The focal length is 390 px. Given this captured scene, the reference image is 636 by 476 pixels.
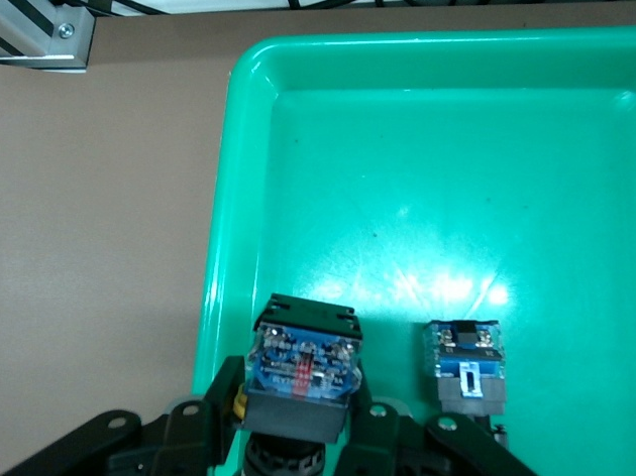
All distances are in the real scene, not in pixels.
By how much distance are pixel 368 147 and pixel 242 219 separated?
0.281 ft

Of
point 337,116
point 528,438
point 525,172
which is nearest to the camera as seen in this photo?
point 528,438

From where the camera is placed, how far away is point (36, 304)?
242 mm

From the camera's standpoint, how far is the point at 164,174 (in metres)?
0.248

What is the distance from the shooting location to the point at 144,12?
28.1 centimetres

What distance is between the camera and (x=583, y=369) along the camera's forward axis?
19.4 centimetres

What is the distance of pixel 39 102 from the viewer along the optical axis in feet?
0.897

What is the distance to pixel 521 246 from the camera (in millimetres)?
210

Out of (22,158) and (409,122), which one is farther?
(22,158)

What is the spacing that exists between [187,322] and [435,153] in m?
0.175

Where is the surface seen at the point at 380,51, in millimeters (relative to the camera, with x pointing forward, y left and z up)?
(218, -35, 105)

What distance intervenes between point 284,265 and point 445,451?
0.468 ft

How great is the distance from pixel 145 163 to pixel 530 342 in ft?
0.817

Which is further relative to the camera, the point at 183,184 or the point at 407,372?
the point at 183,184

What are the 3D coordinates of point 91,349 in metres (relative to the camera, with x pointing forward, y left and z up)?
(0.231, 0.135, -0.066)

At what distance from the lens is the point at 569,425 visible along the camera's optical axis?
0.190m

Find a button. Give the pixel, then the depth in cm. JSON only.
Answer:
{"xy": [301, 371], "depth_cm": 12.5}

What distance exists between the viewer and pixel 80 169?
0.258 meters
